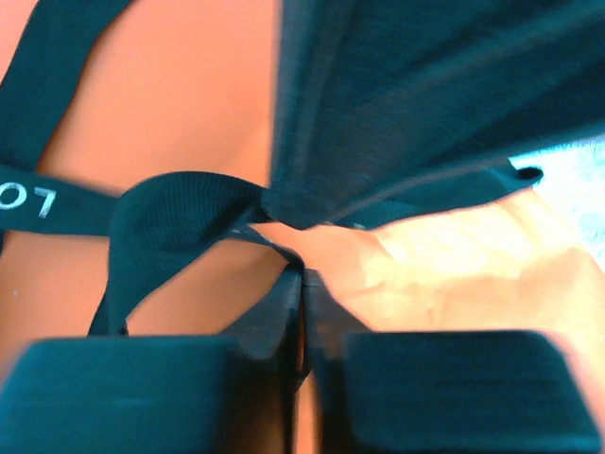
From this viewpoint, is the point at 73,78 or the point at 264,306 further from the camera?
the point at 73,78

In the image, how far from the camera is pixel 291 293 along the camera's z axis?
11.1cm

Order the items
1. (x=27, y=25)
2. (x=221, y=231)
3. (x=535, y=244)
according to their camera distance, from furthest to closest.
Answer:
(x=535, y=244)
(x=27, y=25)
(x=221, y=231)

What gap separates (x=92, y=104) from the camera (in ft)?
0.49

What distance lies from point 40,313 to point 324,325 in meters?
0.12

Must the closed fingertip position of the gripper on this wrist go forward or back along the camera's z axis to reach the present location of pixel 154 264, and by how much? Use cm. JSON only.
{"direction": "back", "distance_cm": 6.7}

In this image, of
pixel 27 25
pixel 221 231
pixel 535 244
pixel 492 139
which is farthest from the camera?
pixel 535 244

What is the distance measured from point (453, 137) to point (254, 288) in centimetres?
10.9

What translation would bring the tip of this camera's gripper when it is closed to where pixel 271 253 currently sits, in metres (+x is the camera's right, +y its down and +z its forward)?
(-0.013, -0.008, 0.006)

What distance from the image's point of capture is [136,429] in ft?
0.10

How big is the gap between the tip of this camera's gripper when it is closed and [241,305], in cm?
2.9

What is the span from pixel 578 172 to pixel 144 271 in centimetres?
22.2

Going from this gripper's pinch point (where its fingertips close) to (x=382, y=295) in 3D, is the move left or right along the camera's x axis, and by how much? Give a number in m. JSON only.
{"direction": "right", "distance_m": 0.033}

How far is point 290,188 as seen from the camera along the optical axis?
72 mm

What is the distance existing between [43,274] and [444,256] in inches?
6.49

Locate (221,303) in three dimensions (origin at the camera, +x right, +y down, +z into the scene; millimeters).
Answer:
(-32, 31, 153)

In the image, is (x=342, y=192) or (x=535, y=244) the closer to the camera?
(x=342, y=192)

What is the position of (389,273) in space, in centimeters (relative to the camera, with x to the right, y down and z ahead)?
(3.7, 1.9, 15.2)

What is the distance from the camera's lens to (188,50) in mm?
154

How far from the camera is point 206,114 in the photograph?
15.2 centimetres

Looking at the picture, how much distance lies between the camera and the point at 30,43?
139 mm

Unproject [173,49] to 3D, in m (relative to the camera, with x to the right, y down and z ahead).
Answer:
(-0.053, -0.075, 0.154)

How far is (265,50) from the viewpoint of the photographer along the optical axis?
0.515 feet

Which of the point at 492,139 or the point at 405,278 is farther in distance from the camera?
the point at 405,278

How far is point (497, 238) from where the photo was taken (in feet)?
0.53

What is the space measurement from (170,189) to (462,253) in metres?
0.12

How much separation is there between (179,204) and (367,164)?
45 mm
